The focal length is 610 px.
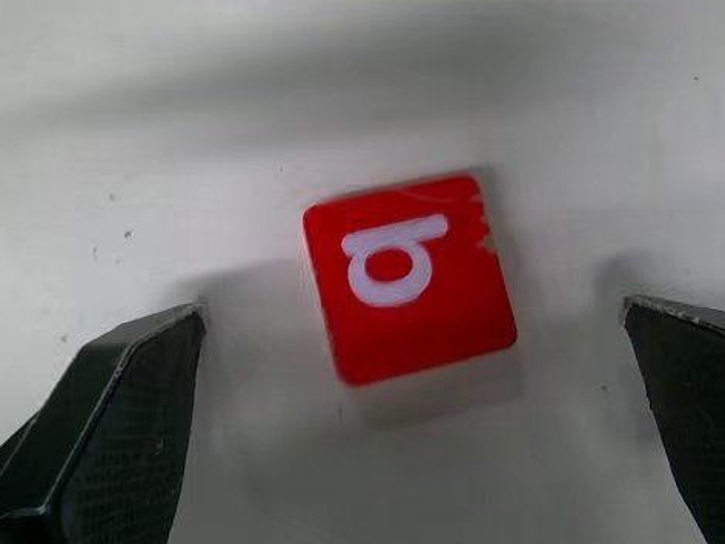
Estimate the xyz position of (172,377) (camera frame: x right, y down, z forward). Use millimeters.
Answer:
(-27, 15, 86)

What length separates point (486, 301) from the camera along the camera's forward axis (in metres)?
0.107

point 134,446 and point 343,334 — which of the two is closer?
point 134,446

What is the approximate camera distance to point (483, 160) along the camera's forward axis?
0.398 ft

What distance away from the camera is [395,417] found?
110 millimetres

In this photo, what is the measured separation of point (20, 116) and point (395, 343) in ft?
0.272

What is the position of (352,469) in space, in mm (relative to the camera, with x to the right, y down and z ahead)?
(-2, 35, 108)

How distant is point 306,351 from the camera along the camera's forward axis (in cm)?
11.1

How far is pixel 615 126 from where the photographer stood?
127 millimetres

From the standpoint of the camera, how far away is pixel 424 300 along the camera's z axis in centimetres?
10.6

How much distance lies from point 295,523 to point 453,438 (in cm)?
3.2

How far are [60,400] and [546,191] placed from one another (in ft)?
0.310

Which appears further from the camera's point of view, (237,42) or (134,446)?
(237,42)

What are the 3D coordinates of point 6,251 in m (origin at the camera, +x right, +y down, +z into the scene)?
(-0.066, -0.004, 0.111)

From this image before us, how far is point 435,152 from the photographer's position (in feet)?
0.395

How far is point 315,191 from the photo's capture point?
0.117 meters

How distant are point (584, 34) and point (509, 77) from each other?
21mm

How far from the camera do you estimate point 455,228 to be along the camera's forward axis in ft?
0.360

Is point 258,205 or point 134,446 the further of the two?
point 258,205

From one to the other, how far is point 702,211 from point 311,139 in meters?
0.083

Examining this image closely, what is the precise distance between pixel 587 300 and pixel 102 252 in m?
0.093
